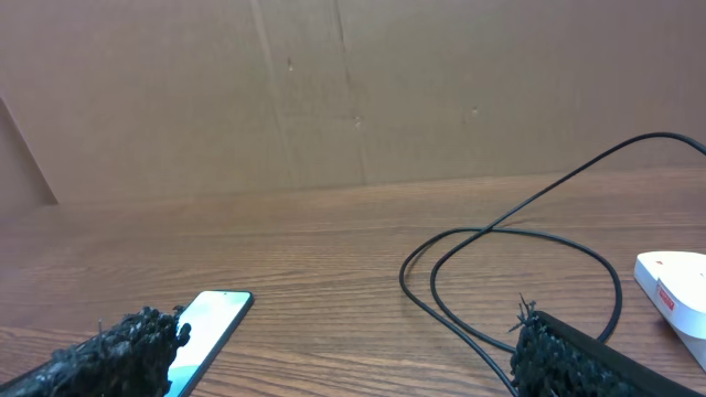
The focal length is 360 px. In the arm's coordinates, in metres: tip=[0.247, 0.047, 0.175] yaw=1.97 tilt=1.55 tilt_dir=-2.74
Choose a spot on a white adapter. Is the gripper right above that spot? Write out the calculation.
White adapter: pixel (673, 293)
Going straight down, the gripper lands: below the image
Gap right in the image ≈ 0.212 m
Gap up in the image ≈ 0.132 m
Image right, in the arm's axes = (cos(yaw), sin(yaw)) = (cos(1.97), sin(1.97)) = (-0.389, 0.921)
Image up, in the arm's axes = (-sin(yaw), cos(yaw)) = (-0.921, -0.389)
Move = gap right * image right + gap up * image up = 0.212 * (-0.389, 0.921) + 0.132 * (-0.921, -0.389) = (-0.204, 0.144) m
Target = tip + move = (0.247, 0.047) + (-0.204, 0.144) = (0.043, 0.191) m
Length of the move = sqrt((-0.204)^2 + 0.144^2) = 0.250 m
Lined up (within 0.02 m)? 0.250 >= 0.02, so no
